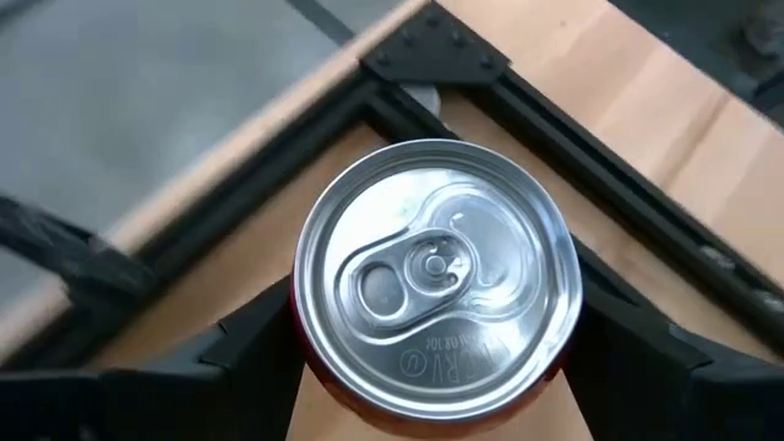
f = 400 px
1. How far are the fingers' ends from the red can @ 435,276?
1.1 inches
